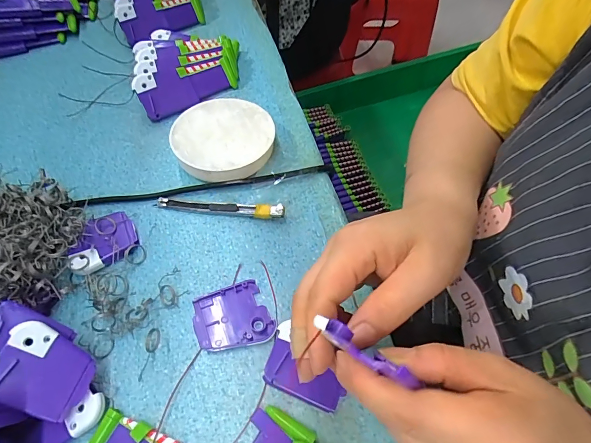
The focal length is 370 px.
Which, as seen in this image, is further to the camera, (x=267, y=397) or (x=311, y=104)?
(x=311, y=104)

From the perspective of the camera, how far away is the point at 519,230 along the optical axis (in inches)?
9.97

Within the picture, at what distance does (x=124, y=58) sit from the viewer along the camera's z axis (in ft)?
1.556

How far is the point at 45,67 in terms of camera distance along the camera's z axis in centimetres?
46.1

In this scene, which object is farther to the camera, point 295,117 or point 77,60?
point 77,60

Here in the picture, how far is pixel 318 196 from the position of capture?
36.8cm

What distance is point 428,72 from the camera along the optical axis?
0.888m

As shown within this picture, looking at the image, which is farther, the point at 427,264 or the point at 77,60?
the point at 77,60

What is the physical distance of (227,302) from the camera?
0.989ft

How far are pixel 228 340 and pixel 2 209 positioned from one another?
0.749 ft

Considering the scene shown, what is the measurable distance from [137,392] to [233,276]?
0.118m

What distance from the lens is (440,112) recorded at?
1.238 ft

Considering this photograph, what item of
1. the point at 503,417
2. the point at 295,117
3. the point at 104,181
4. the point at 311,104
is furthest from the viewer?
the point at 311,104

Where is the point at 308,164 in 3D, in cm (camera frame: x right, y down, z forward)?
(1.2, -6.0, 39.3)

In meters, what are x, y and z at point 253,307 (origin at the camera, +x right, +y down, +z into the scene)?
(-0.036, 0.072, 0.301)

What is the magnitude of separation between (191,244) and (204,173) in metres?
0.071

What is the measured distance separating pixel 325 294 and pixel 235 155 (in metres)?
0.194

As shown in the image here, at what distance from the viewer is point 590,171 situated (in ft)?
0.736

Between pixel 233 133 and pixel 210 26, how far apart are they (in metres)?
0.251

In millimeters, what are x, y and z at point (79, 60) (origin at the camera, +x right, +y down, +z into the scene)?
(-298, -223, 473)

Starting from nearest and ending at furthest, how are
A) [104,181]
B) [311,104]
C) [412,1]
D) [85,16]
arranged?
[104,181] → [85,16] → [311,104] → [412,1]

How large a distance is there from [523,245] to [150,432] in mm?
276

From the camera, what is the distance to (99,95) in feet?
1.426
